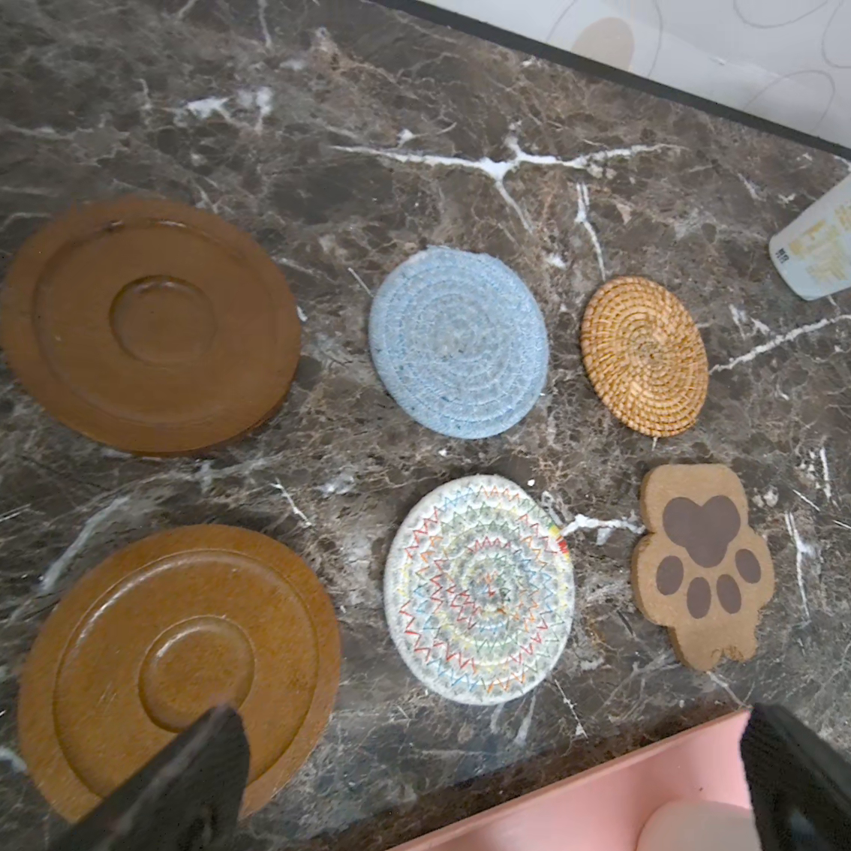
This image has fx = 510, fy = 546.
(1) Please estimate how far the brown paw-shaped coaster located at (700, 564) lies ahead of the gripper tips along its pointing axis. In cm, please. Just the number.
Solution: 20
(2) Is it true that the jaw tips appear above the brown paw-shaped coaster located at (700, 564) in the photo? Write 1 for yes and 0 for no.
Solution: 0
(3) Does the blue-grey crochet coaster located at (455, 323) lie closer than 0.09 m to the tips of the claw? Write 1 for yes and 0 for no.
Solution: 0
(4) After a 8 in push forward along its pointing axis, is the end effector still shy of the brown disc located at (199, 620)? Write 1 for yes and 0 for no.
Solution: 0
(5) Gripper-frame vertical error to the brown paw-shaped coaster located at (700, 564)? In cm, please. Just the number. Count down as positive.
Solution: 12
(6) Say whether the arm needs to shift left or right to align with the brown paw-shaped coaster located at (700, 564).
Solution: right
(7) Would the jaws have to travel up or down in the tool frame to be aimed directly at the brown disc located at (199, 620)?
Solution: down
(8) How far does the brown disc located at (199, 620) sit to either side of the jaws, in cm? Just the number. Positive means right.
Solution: -12
